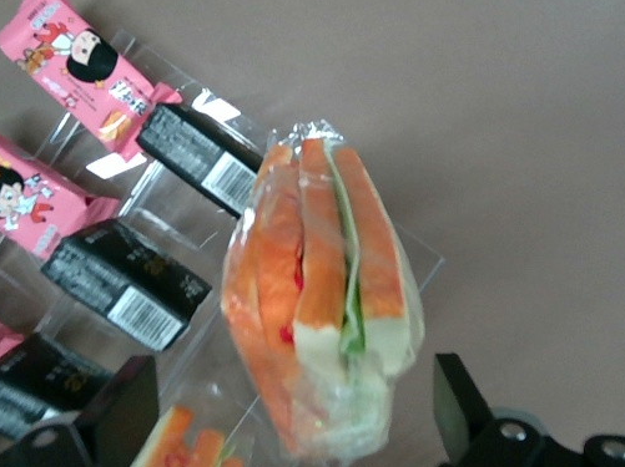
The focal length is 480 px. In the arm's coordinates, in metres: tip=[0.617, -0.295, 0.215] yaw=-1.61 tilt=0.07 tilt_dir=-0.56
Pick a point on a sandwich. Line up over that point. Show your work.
Sandwich: at (322, 299)
Spot straight below the gripper: (299, 359)
Error right in the picture ≈ 0.008 m
Error up in the picture ≈ 0.025 m
Picture right, in the arm's axes = (cos(yaw), sin(yaw)) = (cos(-1.61), sin(-1.61)) = (-0.039, -0.999)
Picture up, in the arm's axes = (-sin(yaw), cos(yaw)) = (0.999, -0.039)
Move = error right · picture right + error up · picture up = 0.008 · (-0.039, -0.999) + 0.025 · (0.999, -0.039) = (0.025, -0.009) m
Target = tip + move = (0.617, -0.295) + (0.025, -0.009) = (0.642, -0.304) m
Distance to move = √(0.025² + (-0.009)²) = 0.027 m
Lined up to begin with (within 0.02 m)? 0.027 ≥ 0.02, so no
